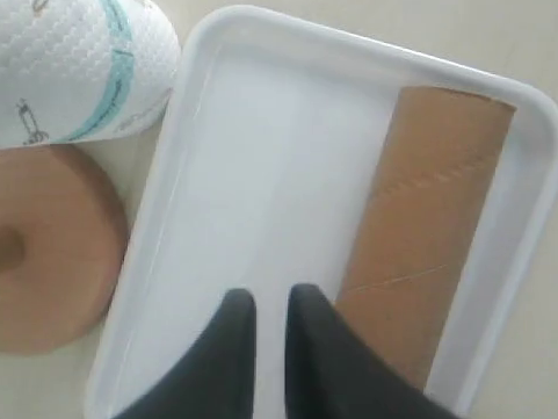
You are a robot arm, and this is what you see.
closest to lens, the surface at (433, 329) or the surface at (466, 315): surface at (433, 329)
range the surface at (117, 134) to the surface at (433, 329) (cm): 17.3
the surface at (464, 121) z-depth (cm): 22.0
